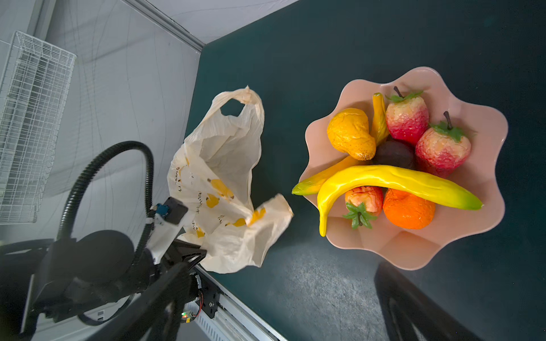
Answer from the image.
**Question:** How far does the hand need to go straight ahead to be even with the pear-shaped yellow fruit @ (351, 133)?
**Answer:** 0.213 metres

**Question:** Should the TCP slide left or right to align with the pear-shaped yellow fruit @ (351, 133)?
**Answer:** right

